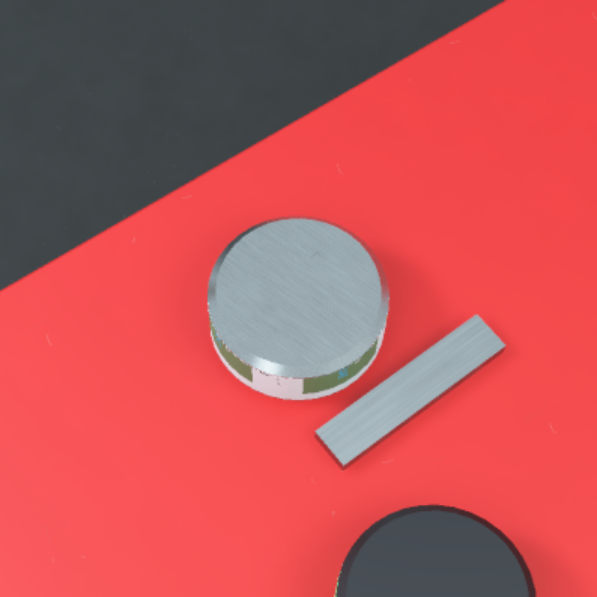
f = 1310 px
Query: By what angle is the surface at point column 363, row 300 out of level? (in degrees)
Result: 0 degrees.
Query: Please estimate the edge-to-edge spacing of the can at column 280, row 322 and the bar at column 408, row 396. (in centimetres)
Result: 0.9 centimetres.
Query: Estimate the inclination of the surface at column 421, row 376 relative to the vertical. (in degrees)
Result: 90 degrees.
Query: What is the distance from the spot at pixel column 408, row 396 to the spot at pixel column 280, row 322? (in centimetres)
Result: 7.1 centimetres.
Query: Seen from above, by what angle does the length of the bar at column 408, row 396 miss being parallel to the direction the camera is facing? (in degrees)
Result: 50 degrees.
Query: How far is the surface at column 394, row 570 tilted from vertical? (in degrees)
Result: 90 degrees.
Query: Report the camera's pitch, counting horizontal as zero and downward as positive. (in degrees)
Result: 63 degrees.
